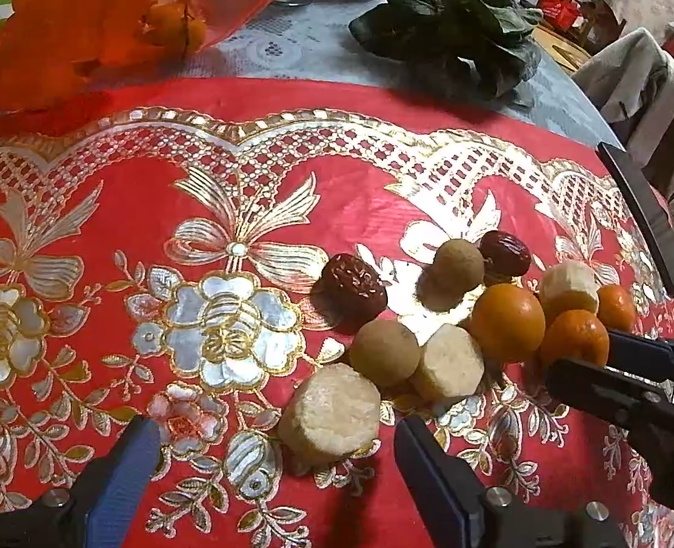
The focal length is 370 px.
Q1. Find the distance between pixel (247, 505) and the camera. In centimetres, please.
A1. It's roughly 10.7 cm from the lens.

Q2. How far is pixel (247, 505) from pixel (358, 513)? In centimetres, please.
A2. It's about 4.0 cm.

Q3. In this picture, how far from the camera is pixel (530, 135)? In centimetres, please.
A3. Pixel (530, 135) sits about 26.4 cm away.

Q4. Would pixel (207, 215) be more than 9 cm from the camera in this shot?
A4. Yes

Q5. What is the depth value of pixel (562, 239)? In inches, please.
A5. Close to 8.3 in.

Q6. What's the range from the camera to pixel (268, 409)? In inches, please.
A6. I'd say 4.9 in.

